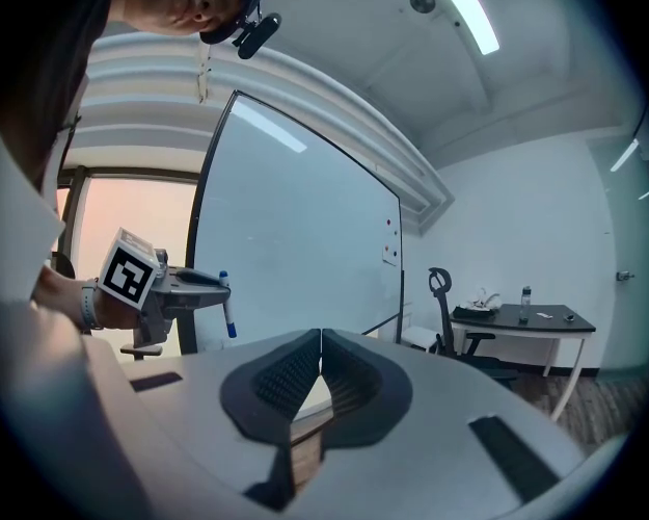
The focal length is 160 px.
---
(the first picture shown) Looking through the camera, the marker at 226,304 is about twenty-five centimetres away.
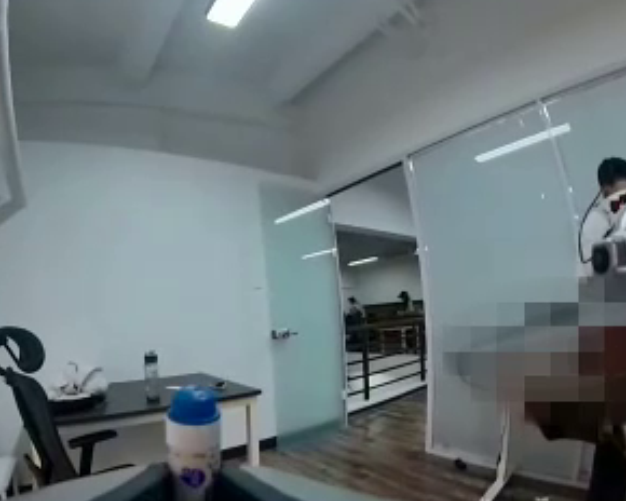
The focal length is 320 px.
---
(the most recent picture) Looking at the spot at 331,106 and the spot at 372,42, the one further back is the spot at 331,106.
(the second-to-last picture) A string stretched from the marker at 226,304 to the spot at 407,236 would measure one hundred ninety-seven centimetres.
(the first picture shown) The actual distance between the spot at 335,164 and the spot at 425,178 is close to one hundred fifty-six centimetres.
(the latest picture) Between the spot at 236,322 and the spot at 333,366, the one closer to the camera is the spot at 236,322.
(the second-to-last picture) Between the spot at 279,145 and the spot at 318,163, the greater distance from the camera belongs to the spot at 318,163.
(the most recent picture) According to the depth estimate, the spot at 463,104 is two hundred thirty-five centimetres from the camera.
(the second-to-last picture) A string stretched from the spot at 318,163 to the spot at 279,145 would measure seventeen centimetres.
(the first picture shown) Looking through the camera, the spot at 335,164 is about sixty-two centimetres away.
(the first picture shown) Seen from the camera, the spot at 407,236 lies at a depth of one hundred seventy-seven centimetres.
